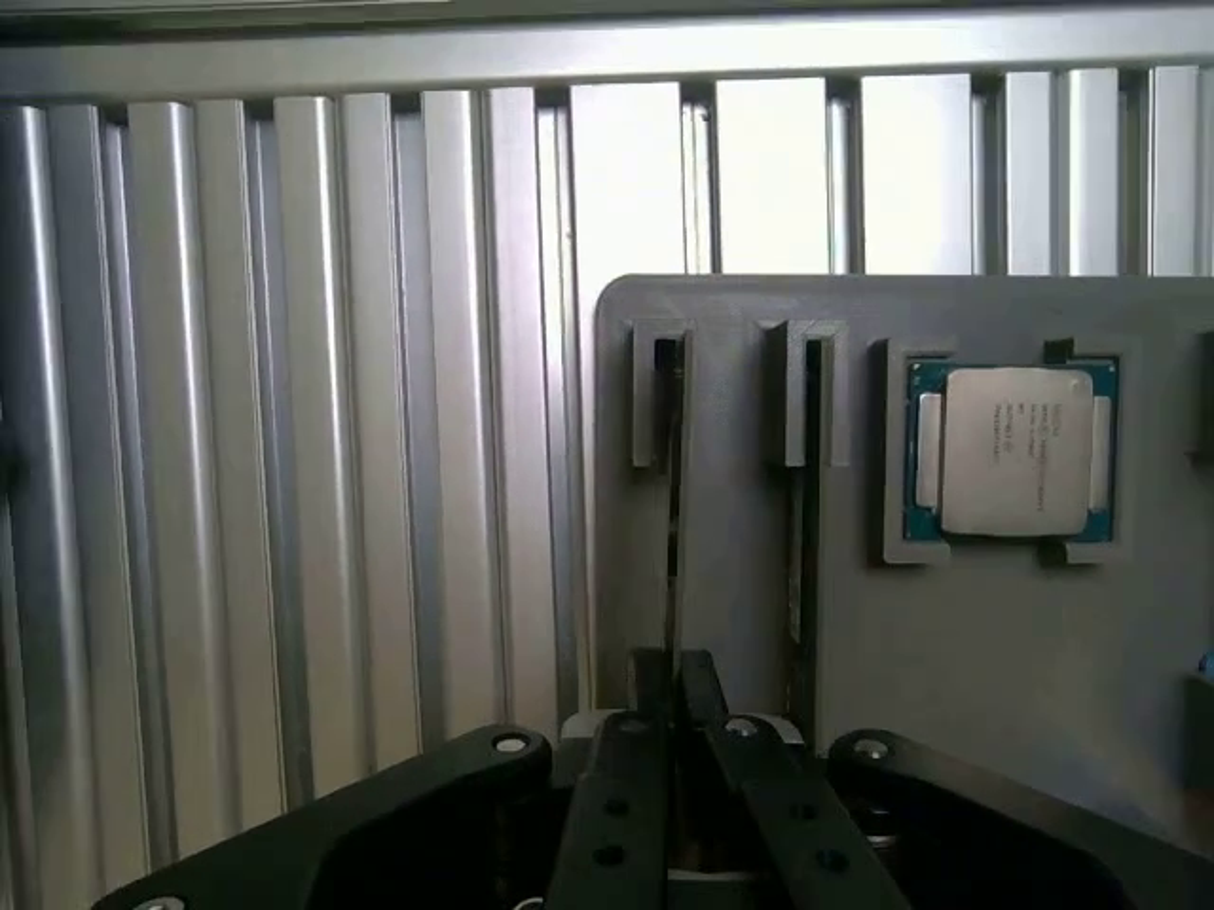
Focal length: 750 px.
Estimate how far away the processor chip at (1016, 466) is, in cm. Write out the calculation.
Physical size ≈ 4.1 cm
Edges: (1016, 368), (1016, 535)
Apparent size = 535 - 368 = 167 px
Depth = focal length · physical size / apparent size = 750 · 4.1 / 167 = 18.4 cm
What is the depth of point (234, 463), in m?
0.208
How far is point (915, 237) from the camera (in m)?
0.204
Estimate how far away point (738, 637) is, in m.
0.199
